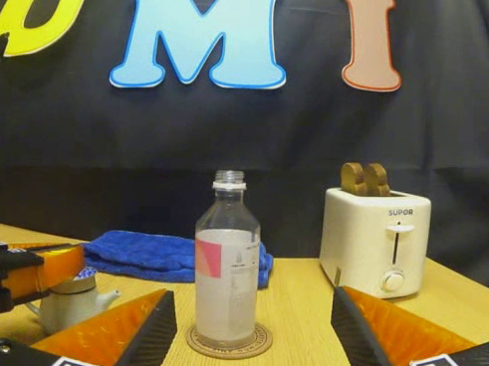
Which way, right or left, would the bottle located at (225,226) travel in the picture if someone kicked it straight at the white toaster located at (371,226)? Right.
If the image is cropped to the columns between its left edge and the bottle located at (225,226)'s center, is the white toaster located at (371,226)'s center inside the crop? No.
